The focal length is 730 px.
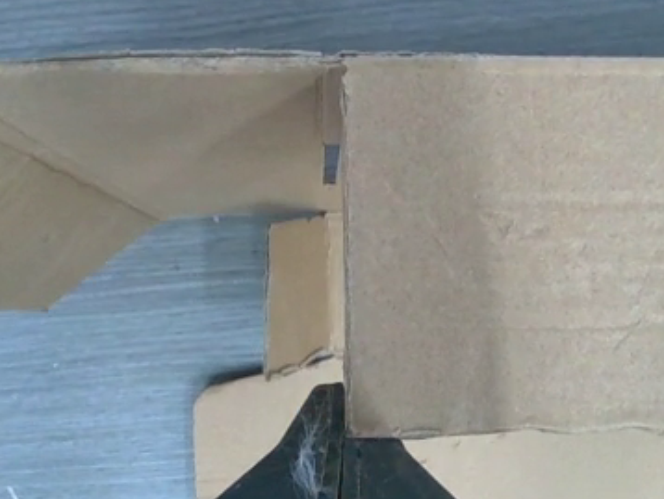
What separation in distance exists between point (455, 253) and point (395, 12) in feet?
0.63

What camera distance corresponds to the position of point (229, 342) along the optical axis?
0.30 m

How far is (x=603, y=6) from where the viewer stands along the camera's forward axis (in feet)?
0.92

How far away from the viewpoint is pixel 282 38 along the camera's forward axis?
28.1cm

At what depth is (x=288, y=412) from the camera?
297mm

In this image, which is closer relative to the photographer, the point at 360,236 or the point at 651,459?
the point at 360,236

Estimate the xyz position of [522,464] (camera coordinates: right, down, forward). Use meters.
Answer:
(0.081, 0.092, 0.302)

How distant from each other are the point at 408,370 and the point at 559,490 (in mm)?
229

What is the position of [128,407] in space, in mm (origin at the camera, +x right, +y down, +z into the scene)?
(-85, 66, 300)

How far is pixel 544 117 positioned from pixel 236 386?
211 mm

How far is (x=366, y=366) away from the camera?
11.0 centimetres

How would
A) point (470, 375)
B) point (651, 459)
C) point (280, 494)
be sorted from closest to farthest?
point (280, 494), point (470, 375), point (651, 459)

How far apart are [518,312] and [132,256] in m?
0.21

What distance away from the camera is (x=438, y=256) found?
0.365 ft

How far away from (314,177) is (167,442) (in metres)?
0.14

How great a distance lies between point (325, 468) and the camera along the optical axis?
0.319 feet

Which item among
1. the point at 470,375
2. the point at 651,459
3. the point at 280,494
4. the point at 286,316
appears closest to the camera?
the point at 280,494

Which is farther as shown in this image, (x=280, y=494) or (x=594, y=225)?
(x=594, y=225)

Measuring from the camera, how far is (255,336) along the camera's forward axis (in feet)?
0.97

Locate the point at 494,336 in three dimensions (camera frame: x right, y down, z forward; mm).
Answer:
(25, 13, 110)

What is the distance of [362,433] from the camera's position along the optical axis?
110 millimetres
